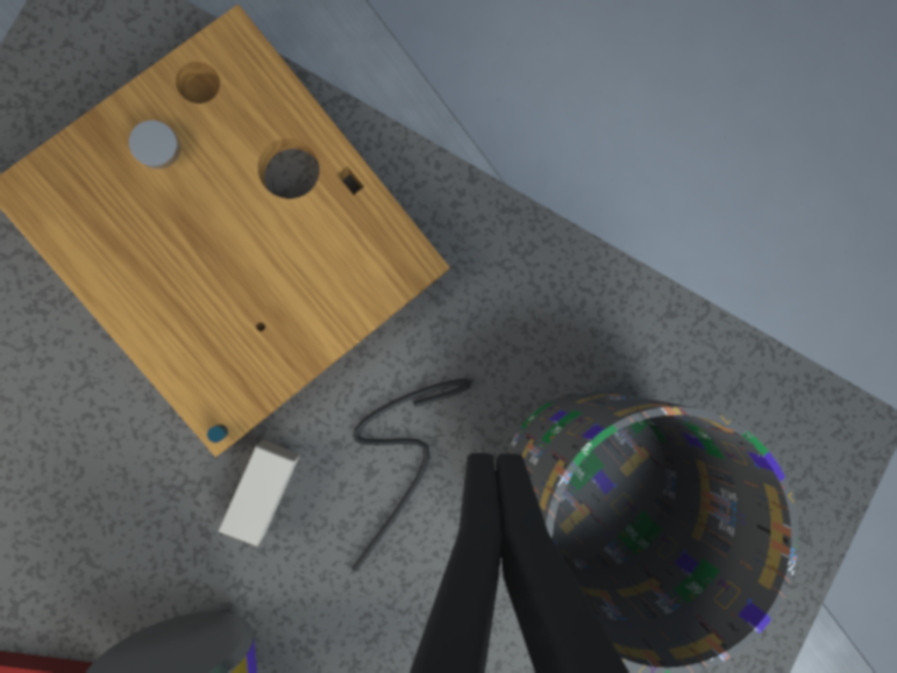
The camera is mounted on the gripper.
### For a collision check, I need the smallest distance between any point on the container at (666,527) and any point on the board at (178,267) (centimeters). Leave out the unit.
11

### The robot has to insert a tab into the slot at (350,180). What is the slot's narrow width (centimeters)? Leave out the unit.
1

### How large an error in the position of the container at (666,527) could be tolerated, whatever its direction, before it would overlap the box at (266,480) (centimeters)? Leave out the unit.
13

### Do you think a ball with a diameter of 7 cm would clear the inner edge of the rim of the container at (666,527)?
yes

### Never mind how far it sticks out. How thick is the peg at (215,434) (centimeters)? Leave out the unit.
1

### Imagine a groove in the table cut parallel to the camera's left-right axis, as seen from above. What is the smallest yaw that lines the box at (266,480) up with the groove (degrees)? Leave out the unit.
67

